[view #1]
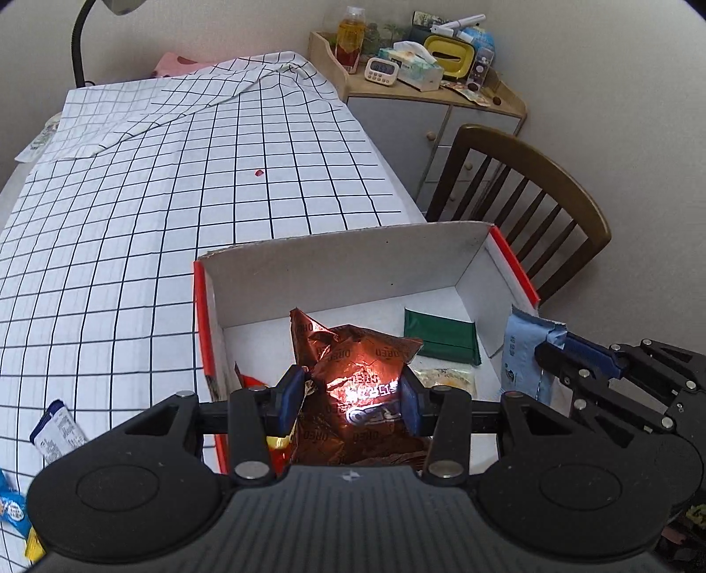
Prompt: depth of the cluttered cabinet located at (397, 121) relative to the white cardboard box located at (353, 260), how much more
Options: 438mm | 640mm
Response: 438mm

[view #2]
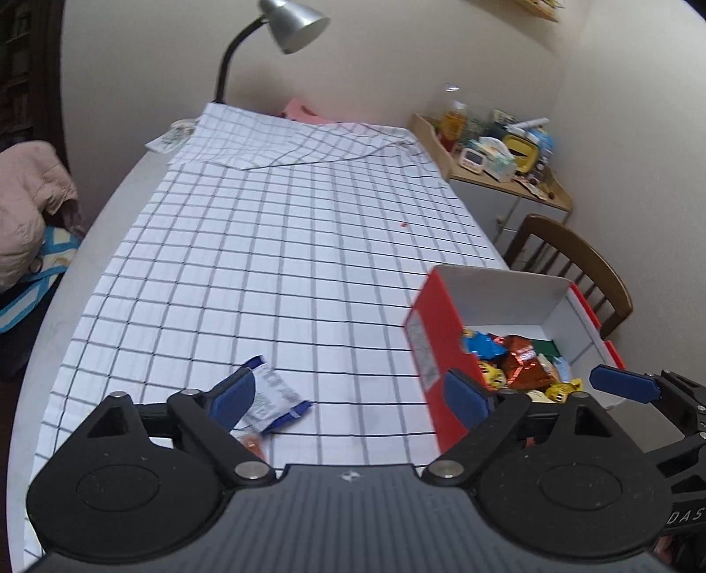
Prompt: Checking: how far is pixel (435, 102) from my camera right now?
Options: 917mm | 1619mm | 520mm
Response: 917mm

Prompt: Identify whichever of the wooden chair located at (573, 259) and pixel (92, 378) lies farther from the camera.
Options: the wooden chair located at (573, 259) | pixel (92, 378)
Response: the wooden chair located at (573, 259)

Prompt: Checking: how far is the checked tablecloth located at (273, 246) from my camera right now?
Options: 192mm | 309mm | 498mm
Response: 498mm

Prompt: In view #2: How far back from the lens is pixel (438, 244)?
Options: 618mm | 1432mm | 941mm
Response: 618mm

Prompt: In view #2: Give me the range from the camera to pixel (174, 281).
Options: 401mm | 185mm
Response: 401mm

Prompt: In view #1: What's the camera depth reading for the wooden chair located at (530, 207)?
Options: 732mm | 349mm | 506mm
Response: 732mm

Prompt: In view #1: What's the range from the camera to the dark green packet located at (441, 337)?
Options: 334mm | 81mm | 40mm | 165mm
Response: 334mm

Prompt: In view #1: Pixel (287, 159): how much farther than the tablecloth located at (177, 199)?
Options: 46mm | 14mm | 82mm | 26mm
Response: 82mm

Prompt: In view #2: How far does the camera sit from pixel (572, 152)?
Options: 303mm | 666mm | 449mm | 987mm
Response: 987mm

